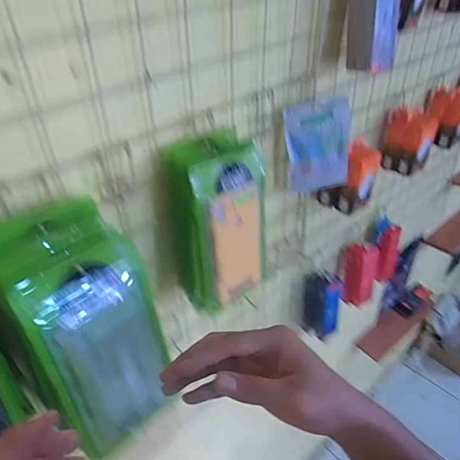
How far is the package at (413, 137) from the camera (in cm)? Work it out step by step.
Edge pixels: (421, 108), (399, 173)
True size ~ 14.4 cm
Size in the image = sqrt((421 - 399)**2 + (173 - 108)**2) = 69 px
Focal length ~ 410 px
Distance from the camera = focal length * true size / size in the image = 410 * 14.4 / 69 = 85.6 cm
